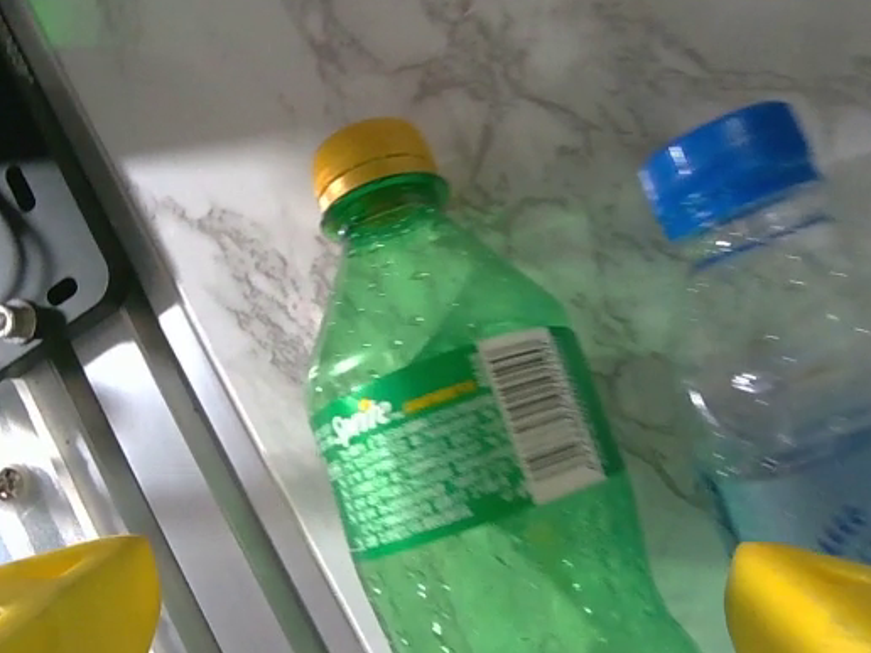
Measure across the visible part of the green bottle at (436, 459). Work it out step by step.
True span ~ 5.6 cm
Opposite edges: (338, 499), (596, 396)
Apparent span = sqrt((596 - 338)**2 + (499 - 396)**2) = 278 px
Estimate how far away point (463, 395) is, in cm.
12.1
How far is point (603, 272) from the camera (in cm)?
17.2
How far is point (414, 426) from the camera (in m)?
0.121
